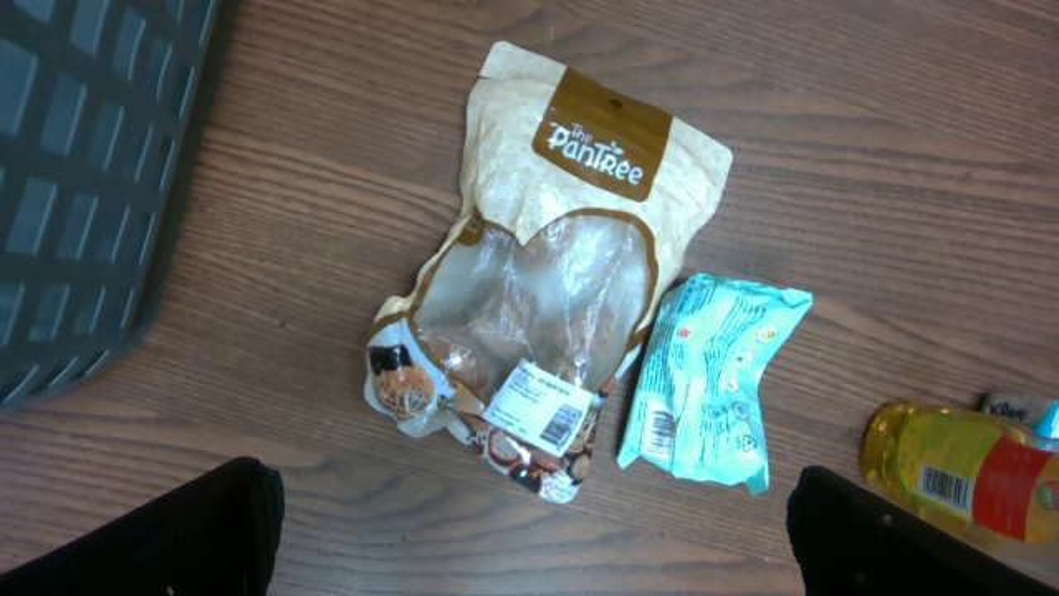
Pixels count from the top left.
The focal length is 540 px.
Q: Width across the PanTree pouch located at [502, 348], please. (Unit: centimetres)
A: 12.0 centimetres
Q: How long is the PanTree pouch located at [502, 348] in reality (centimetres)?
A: 20.9 centimetres
